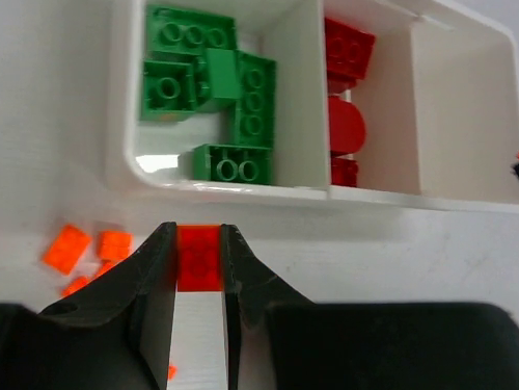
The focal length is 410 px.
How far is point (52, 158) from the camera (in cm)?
22.7
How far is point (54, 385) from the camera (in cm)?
4.3
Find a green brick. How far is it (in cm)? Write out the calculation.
Position in the image: (252, 114)
Endpoints: (251, 145), (254, 55)
Size in pixels = √((254 − 251)² + (145 − 55)²) = 90 px
Actual size ≈ 6.1 cm
Depth = focal length × actual size / size in pixels = 410 × 6.1 / 90 = 27.8 cm
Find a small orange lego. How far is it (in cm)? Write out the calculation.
Position in the image: (113, 245)
Endpoints: (98, 247), (130, 247)
Size in pixels = 130 − 98 = 32 px
Actual size ≈ 1.8 cm
Depth = focal length × actual size / size in pixels = 410 × 1.8 / 32 = 23.1 cm
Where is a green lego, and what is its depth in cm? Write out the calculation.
Position in the image: (217, 162)
Endpoints: (193, 161), (271, 166)
Size in pixels = √((271 − 193)² + (166 − 161)²) = 78 px
Actual size ≈ 5.1 cm
Depth = focal length × actual size / size in pixels = 410 × 5.1 / 78 = 26.8 cm
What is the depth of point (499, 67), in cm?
31.2
